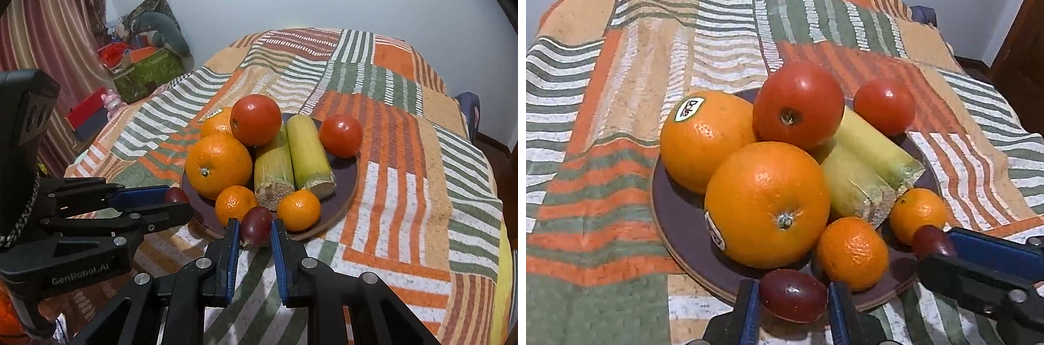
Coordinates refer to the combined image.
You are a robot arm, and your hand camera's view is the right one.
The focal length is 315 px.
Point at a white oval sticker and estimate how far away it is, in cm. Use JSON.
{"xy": [690, 108], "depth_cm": 16.0}
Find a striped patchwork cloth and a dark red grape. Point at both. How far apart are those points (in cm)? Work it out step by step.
Striped patchwork cloth: pixel (556, 187), depth ≈ 18.0 cm
Dark red grape: pixel (793, 295), depth ≈ 11.3 cm
Gap across the image ≈ 18.1 cm
Depth gap = 18.0 − 11.3 = 6.7 cm
Straight-line distance = √(gap across the image² + depth gap²) = √(18.1² + 6.7²) = 19.3 cm
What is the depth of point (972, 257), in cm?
13.1
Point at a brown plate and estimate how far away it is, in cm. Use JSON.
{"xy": [673, 233], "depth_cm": 16.2}
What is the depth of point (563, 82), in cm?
23.5
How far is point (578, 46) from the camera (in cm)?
26.2
